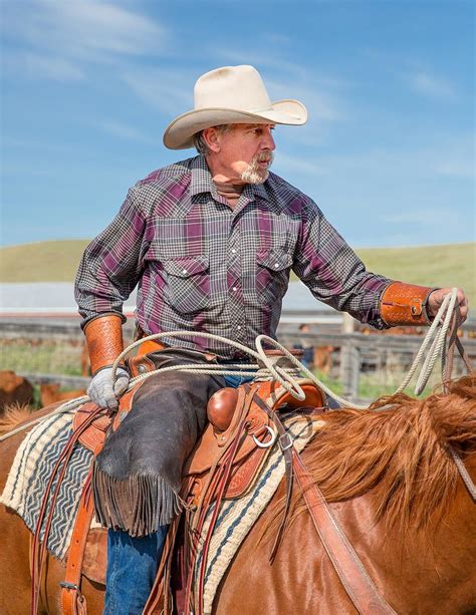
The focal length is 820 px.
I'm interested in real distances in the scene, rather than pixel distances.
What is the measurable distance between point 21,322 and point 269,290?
12482mm

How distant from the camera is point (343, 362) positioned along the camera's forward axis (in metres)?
11.3

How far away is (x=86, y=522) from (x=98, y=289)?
1064mm

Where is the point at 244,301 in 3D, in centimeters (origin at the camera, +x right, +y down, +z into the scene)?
(3, -3, 343)

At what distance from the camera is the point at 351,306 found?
3.74 m

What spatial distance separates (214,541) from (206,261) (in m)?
1.15

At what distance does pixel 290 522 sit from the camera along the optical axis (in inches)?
111

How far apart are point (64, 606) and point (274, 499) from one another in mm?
1006

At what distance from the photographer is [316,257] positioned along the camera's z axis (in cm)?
370

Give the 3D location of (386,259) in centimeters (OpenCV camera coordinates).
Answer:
(1264, -411, 6975)

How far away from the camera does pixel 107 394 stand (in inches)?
130

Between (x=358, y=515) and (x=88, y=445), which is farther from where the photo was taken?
(x=88, y=445)

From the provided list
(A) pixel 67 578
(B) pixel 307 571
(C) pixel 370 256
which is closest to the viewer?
(B) pixel 307 571

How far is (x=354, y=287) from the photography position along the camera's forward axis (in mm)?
3709

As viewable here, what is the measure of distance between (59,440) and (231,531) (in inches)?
41.1

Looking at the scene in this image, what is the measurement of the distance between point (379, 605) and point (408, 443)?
52cm

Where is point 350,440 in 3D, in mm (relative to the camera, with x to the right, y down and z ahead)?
(397, 470, 2875)

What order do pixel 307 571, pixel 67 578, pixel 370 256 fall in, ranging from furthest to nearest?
pixel 370 256 → pixel 67 578 → pixel 307 571

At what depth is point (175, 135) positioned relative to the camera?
3.75m

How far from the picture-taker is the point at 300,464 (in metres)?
2.90

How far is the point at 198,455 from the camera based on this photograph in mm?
3037

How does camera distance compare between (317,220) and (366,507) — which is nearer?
(366,507)
